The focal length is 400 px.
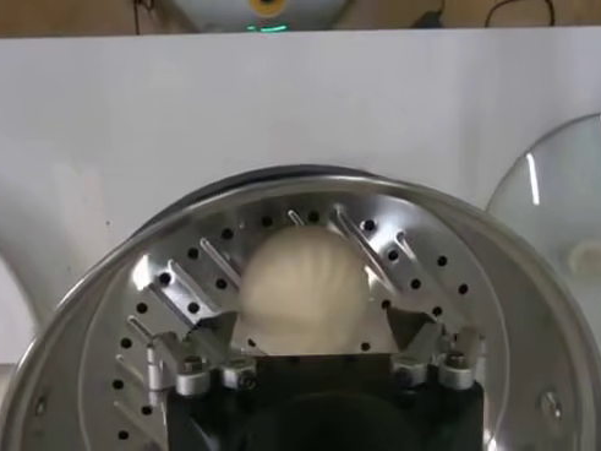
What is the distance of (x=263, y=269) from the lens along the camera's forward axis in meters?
0.221

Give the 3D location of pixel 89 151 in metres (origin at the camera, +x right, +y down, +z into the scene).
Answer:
(-0.188, -0.066, 0.361)

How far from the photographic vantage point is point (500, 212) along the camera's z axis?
0.416 meters

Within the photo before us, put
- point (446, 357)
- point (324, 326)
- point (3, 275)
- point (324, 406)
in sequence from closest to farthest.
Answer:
point (324, 406) < point (446, 357) < point (324, 326) < point (3, 275)

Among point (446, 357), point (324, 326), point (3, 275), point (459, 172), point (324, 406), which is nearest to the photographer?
point (324, 406)

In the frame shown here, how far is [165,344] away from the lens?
0.549 ft

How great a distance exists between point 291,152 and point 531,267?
24.4cm

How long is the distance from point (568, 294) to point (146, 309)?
0.744 ft

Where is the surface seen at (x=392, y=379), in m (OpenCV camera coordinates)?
(0.035, 0.058, 0.150)

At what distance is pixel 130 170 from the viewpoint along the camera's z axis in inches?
14.48

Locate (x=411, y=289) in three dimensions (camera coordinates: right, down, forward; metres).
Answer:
(0.072, 0.041, 0.259)

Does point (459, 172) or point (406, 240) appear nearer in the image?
point (406, 240)

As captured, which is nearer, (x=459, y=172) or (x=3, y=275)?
(x=3, y=275)

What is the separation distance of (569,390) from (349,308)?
12.7cm

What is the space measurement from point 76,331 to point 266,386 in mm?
127

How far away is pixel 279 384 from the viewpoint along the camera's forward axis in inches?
5.89

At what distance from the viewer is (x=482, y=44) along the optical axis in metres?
0.384

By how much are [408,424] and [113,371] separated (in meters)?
0.194

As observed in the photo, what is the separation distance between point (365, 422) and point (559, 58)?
424 millimetres

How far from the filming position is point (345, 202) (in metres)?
0.241

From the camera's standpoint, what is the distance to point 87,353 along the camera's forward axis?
0.234 metres

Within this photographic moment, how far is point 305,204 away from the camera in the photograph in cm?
23.9

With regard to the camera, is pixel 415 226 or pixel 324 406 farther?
pixel 415 226
